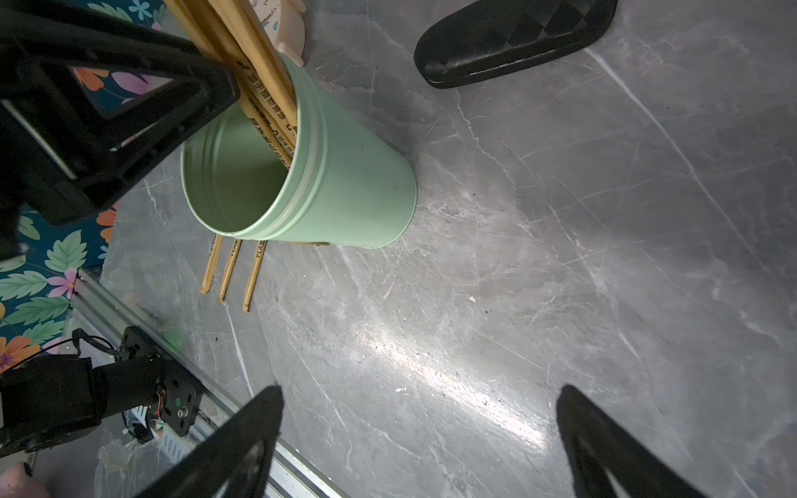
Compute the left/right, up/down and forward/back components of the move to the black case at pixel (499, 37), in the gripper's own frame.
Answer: right: 2.8 inches, up: 5.0 inches, forward: 8.4 inches
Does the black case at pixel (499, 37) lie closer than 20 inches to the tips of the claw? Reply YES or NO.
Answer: YES
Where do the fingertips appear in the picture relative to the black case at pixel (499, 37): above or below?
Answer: below
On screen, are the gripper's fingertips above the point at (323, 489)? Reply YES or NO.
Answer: YES
